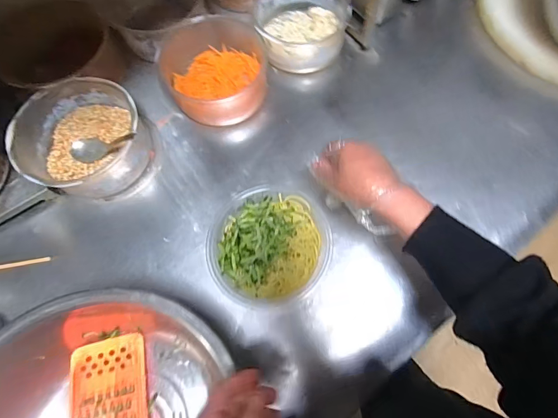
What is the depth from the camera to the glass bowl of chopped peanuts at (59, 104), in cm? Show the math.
Opposite edges: (4, 137), (154, 137)
Real size across the view ≈ 23.4 cm
Size in pixels = 154 - 4 = 150 px
Focal length ≈ 370 px
Depth = focal length · real size / size in pixels = 370 · 23.4 / 150 = 57.7 cm
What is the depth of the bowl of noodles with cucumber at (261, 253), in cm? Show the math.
Opposite edges: (206, 246), (332, 246)
Real size across the view ≈ 18.1 cm
Size in pixels = 332 - 206 = 126 px
Depth = focal length · real size / size in pixels = 370 · 18.1 / 126 = 53.2 cm
